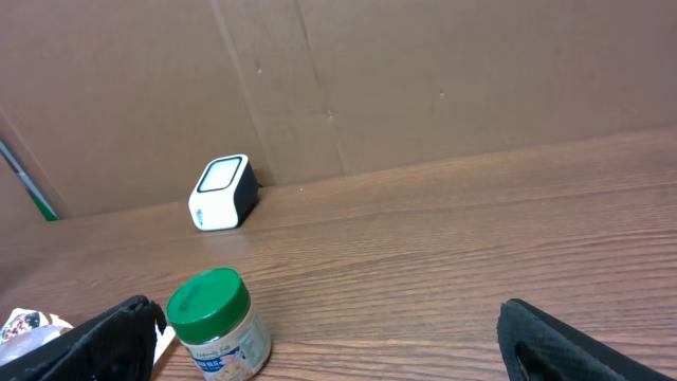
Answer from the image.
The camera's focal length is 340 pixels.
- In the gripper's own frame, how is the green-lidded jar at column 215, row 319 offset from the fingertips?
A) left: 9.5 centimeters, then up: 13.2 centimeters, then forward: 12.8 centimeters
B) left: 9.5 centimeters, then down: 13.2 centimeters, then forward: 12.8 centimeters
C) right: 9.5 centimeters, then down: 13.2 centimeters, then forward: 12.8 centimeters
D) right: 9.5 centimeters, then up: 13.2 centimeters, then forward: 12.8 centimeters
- B
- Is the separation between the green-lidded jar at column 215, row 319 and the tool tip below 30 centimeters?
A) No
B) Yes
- B
